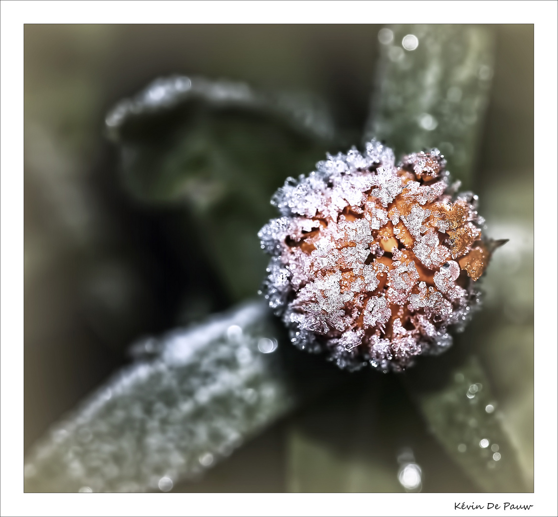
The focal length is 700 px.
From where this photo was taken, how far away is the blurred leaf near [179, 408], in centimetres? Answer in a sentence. The blurred leaf near [179, 408] is at a depth of 4.2 centimetres.
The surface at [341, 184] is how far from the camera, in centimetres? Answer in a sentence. From where the picture was taken, the surface at [341, 184] is about 3.5 centimetres away.
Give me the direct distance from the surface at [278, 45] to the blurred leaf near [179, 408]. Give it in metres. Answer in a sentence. The blurred leaf near [179, 408] lies at a distance from the surface at [278, 45] of about 0.023 metres.
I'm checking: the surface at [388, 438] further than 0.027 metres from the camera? yes
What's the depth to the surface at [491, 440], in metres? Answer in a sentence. Seen from the camera, the surface at [491, 440] lies at a depth of 0.041 metres.
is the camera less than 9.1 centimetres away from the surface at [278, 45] yes
